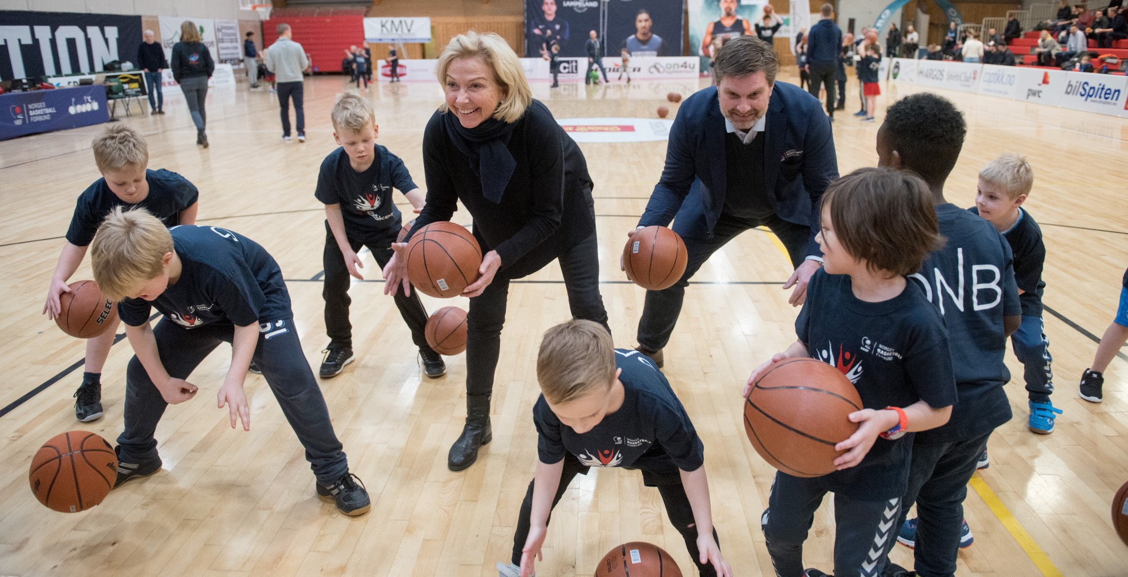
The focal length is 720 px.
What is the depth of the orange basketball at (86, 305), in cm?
344.1
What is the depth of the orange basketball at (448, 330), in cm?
401.6
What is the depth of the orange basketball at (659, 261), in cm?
328.3
